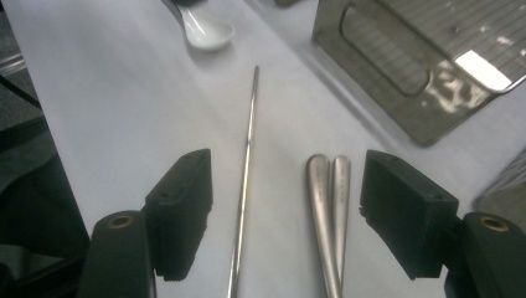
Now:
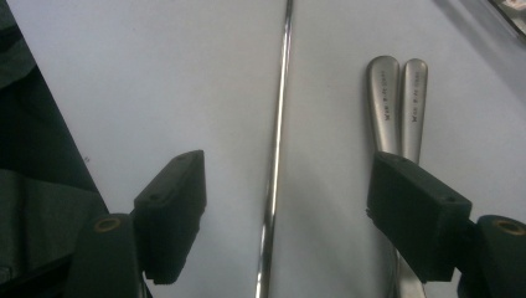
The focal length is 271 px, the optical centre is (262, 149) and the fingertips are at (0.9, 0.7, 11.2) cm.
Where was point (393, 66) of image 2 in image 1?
[325, 161]
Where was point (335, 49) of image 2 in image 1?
[284, 148]
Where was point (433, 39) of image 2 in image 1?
[353, 141]
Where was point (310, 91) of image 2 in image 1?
[266, 180]
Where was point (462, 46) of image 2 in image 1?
[374, 146]
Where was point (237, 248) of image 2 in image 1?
out of view
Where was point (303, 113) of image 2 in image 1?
[260, 197]
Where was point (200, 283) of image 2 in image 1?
out of view
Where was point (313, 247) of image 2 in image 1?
out of view
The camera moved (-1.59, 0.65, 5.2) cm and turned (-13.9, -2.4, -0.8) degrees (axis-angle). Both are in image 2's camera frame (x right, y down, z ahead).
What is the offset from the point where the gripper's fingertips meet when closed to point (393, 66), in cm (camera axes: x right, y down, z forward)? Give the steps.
Same point in image 1: (325, 161)
Lens distortion: small
Corrected for the turn = (325, 161) rotated by (13.9, 2.4, 0.8) degrees = (339, 95)
Disparity in x = 339 - 393 = -54 px
Pixels from centre = 339 - 262 = 77 px
Depth = (focal length × move right - pixels from centre × move ahead) / disparity = (271 × (-1.59) - 77 × 5.2) / (-54) = (-430.89 - 400.4) / (-54) = -831.29 / (-54) = 15.4 cm
Right of the camera = (x - centre x) × depth / focal length = (393 - 262) × 15.4 / 271 = 7.4 cm
Down from the camera = (y - centre y) × depth / focal length = (66 - 149) × 15.4 / 271 = -4.7 cm
Offset = (right, down, depth) - fingertips = (7.4, -4.7, 15.4) - (0.9, 0.7, 11.2) = (6.5, -5.4, 4.2) cm
Would closing now pinch that exact spot? no
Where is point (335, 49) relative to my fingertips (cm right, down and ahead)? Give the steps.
Same point in image 1: (284, 148)
Lens distortion: small
Corrected for the turn = (284, 148) rotated by (13.9, 2.4, 0.8) degrees = (297, 81)
Disparity in x = 297 - 335 = -38 px
Pixels from centre = 297 - 262 = 35 px
Depth = (focal length × move right - pixels from centre × move ahead) / disparity = (271 × (-1.59) - 35 × 5.2) / (-38) = (-430.89 - 182) / (-38) = -612.89 / (-38) = 16.1 cm
Right of the camera = (x - centre x) × depth / focal length = (335 - 262) × 16.1 / 271 = 4.3 cm
Down from the camera = (y - centre y) × depth / focal length = (49 - 149) × 16.1 / 271 = -5.9 cm
Offset = (right, down, depth) - fingertips = (4.3, -5.9, 16.1) - (0.9, 0.7, 11.2) = (3.4, -6.6, 4.9) cm
Would closing now pinch that exact spot? no
